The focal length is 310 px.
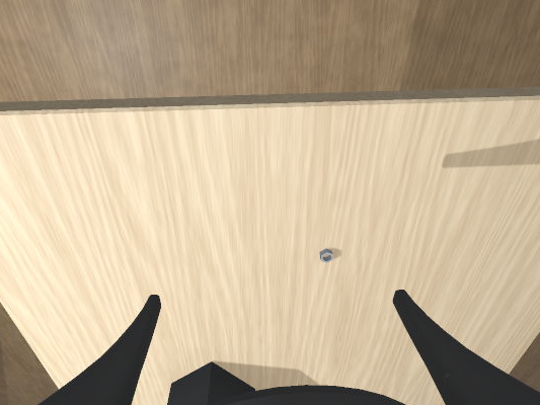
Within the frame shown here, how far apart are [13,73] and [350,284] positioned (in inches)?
40.75

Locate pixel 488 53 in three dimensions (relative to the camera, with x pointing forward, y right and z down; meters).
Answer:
(0.895, 0.592, -0.402)

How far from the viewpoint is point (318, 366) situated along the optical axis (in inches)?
12.96

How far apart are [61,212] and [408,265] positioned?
273 mm

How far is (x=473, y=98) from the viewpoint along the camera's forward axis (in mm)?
198

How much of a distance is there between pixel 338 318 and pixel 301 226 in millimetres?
115

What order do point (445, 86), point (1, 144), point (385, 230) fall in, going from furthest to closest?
point (445, 86)
point (385, 230)
point (1, 144)

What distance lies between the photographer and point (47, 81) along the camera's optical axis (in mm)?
844

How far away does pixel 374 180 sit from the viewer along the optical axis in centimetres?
22.0

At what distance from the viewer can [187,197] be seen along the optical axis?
0.22 metres

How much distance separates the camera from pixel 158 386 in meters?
0.33

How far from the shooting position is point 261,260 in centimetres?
25.0

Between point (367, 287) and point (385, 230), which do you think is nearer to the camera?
point (385, 230)

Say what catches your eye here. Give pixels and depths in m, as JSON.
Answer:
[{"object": "nut", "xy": [327, 258], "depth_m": 0.250}]

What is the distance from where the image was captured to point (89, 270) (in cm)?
24.4

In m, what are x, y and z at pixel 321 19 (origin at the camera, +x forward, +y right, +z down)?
(0.824, 0.130, -0.464)

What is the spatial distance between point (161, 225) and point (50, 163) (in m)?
0.08

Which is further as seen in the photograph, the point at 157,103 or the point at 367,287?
the point at 367,287
